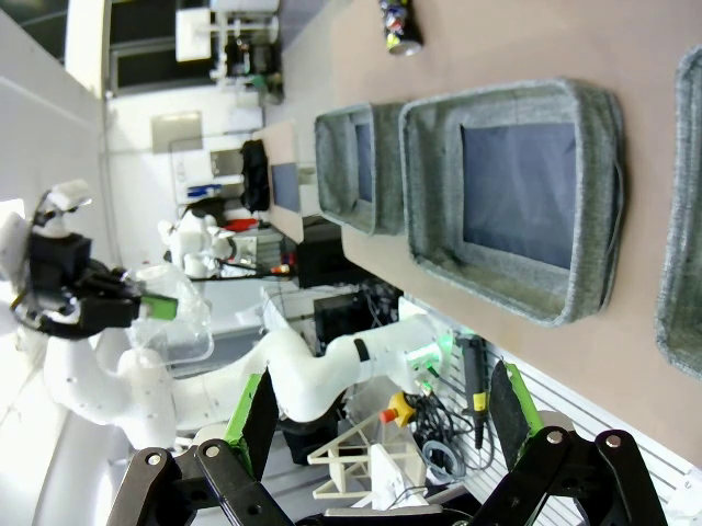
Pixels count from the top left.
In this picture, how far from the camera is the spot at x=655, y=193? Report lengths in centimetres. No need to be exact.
About 27 cm.

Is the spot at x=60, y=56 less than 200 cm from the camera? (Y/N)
N.

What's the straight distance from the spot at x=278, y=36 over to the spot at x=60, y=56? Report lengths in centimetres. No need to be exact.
About 326 cm.

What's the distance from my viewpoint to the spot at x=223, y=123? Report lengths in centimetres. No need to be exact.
About 583 cm.

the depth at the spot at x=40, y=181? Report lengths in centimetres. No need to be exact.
About 267 cm.

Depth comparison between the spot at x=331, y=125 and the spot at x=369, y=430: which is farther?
The spot at x=369, y=430.

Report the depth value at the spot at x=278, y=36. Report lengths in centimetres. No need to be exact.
About 505 cm.

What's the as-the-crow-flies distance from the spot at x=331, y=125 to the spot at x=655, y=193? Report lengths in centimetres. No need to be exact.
About 68 cm.

